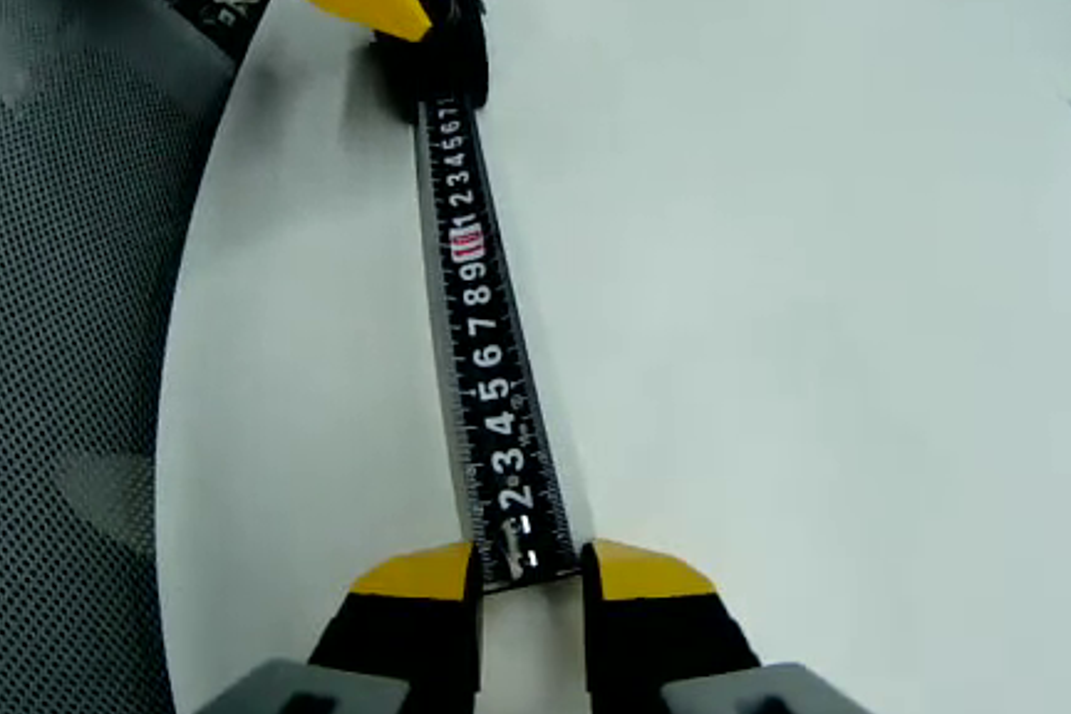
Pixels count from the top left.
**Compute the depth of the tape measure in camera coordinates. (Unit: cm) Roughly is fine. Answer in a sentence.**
It's roughly 13 cm from the lens.

